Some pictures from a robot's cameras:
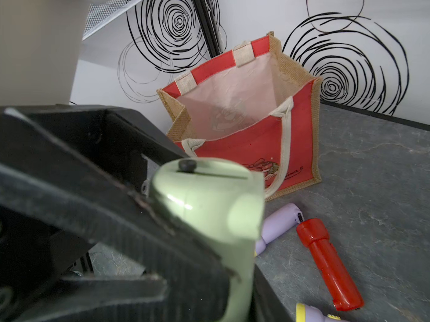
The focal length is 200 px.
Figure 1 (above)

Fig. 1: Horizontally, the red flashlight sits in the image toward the right.
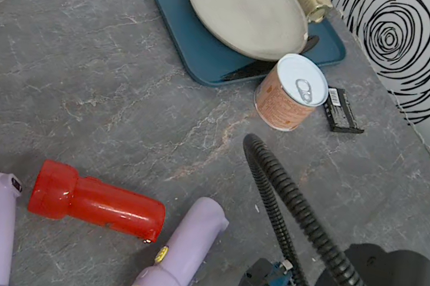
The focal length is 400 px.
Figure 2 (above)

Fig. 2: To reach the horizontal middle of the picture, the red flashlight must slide right.
